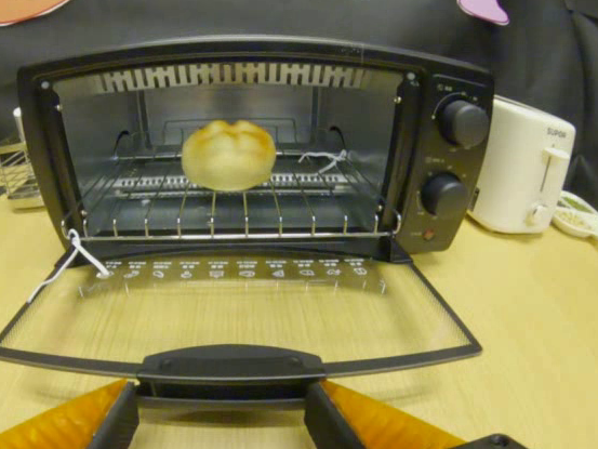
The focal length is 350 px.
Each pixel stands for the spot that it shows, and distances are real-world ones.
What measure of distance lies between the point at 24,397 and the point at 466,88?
372mm

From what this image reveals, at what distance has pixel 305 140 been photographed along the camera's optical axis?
0.43 m

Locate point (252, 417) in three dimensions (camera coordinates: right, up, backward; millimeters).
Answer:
(-20, -118, -162)

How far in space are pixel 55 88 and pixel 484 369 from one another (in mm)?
359

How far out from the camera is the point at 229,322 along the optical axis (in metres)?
0.23

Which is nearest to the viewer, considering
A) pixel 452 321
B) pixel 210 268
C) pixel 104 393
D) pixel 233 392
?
pixel 104 393

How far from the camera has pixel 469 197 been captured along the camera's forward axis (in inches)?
10.50

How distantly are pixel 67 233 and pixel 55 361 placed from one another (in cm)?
12.6

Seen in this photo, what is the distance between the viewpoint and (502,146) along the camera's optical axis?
0.32 meters

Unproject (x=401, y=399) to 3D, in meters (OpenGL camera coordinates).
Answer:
(0.067, -0.115, -0.181)

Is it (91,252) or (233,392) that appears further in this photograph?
(91,252)

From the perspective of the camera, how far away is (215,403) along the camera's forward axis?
13.2 centimetres

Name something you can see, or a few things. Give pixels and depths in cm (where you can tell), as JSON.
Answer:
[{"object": "white toaster", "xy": [521, 167]}, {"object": "small wire basket", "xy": [17, 169]}, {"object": "wire rack", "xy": [225, 215]}, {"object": "round golden bun", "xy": [227, 154], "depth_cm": 23.6}, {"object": "black toaster oven", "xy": [442, 157], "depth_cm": 24.2}]

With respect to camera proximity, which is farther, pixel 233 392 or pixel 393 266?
pixel 393 266

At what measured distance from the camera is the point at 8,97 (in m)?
0.45

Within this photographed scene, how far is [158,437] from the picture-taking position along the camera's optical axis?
0.460 feet

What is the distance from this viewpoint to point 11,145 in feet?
0.97

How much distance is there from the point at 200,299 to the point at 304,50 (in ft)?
0.68
